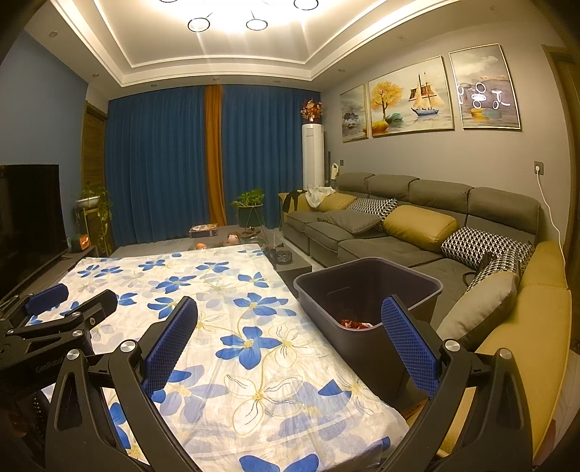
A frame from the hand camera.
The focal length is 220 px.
Is the surface at (369, 65) set back farther from the camera than the surface at (455, 312)?
=> Yes.
What distance separates the surface at (361, 242) from the camera? A rough figure will do.
=> 1.7 m.
Is the distance from the camera to the surface at (344, 329) greater than the distance to the surface at (273, 73)?
=> No.
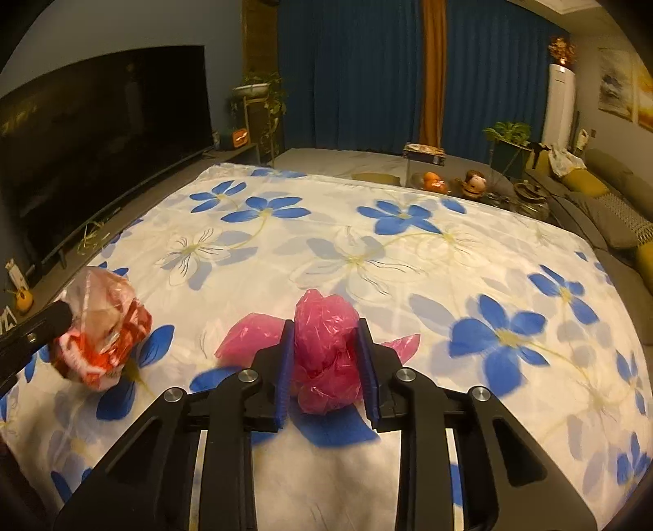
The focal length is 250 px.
Is the surface at (163, 346) set back farther from the camera than the surface at (358, 476)?
=> Yes.
What distance separates the surface at (286, 143) from the camera? A rough figure will do.
=> 3.0 m.
Is the distance from the camera to the surface at (480, 204) greater than the distance to the surface at (222, 395)?
=> Yes.
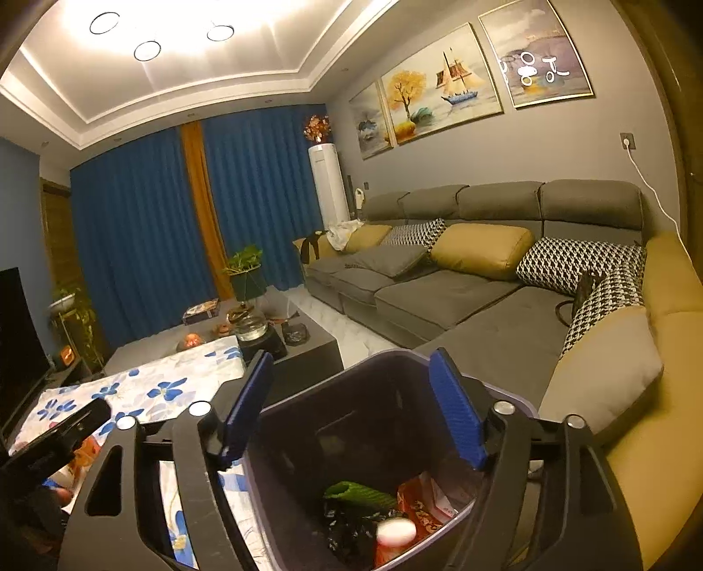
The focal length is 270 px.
Is the surface at (184, 124) set back farther from the camera than the surface at (402, 244)?
=> Yes.
What distance separates the surface at (156, 233) from the camera? A rough figure will do.
=> 2.6 m.
Is the distance from the camera to the surface at (569, 186) greater than the distance to the surface at (346, 170)?
=> No.
